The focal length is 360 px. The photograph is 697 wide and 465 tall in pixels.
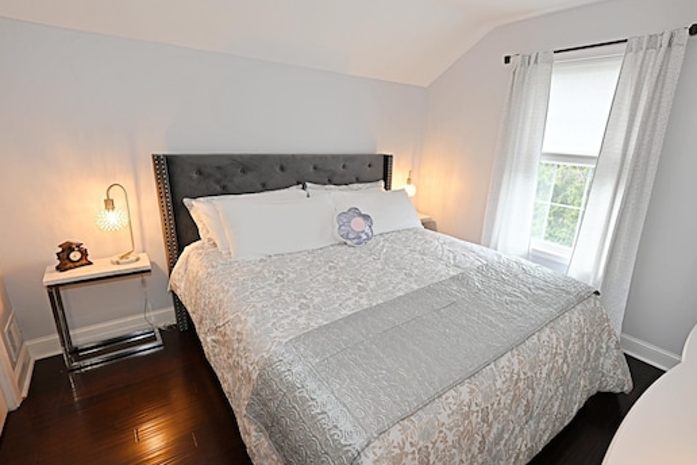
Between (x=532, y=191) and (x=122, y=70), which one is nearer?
(x=122, y=70)

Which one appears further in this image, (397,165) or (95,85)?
(397,165)

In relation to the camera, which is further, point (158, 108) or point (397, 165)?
point (397, 165)

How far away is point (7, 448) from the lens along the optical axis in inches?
68.2

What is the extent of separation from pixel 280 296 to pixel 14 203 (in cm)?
167

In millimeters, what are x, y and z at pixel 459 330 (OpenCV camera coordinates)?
(460, 401, 1406)

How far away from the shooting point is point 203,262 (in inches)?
84.8

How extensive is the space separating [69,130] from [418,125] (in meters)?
2.75

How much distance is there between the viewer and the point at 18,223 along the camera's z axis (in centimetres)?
221

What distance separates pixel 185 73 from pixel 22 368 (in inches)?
77.2

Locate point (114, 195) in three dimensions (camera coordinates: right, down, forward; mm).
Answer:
(-1454, -228, 2405)

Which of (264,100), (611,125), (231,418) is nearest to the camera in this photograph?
(231,418)

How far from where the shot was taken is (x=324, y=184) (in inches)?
121

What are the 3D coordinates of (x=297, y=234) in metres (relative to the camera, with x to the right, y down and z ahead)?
(-0.31, 0.02, 2.34)

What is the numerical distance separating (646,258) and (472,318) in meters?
1.63

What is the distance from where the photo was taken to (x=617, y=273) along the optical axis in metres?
2.23

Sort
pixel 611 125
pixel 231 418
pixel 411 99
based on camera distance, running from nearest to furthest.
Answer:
pixel 231 418
pixel 611 125
pixel 411 99

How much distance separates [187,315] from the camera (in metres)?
2.65

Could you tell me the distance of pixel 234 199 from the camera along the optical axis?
7.95ft

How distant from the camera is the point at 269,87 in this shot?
272 cm

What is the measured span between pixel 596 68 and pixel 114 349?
372 cm

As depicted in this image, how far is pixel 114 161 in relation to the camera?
2355 millimetres

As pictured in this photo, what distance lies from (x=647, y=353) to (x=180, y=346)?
317 centimetres
